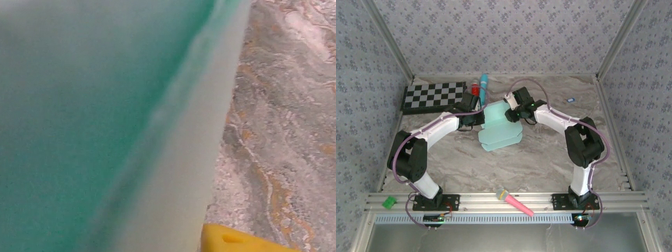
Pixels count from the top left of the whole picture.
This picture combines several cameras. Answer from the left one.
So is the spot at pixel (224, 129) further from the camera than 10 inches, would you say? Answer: Nope
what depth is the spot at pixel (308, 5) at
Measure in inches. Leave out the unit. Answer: 7.9
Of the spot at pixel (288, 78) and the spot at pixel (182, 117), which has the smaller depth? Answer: spot at pixel (182, 117)
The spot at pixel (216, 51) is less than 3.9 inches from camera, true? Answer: Nope
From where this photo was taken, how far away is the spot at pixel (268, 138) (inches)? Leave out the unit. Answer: 7.3
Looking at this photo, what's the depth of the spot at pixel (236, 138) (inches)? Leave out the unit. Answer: 7.3
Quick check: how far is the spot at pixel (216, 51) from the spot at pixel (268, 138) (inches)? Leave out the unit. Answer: 2.4
